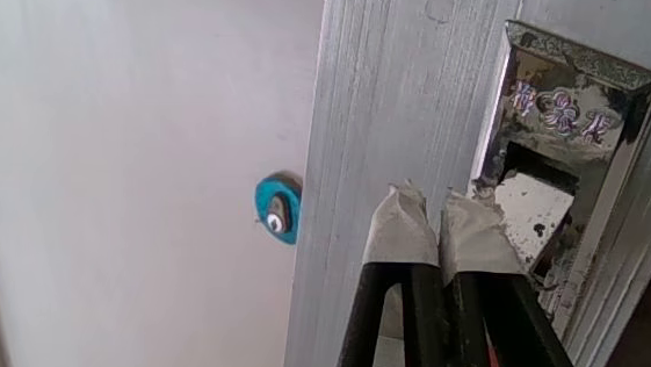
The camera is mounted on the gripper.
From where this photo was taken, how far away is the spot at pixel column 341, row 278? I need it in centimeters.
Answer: Roughly 20.1 cm.
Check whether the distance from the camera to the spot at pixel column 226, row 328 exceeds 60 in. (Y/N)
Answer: N.
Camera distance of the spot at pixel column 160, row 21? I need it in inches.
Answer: I'd estimate 21.7 in.
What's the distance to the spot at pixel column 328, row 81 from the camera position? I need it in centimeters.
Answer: It's 17.6 cm away.
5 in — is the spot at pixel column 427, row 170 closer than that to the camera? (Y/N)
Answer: N.
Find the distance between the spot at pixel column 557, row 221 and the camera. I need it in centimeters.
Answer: Somewhere near 13.8 cm.
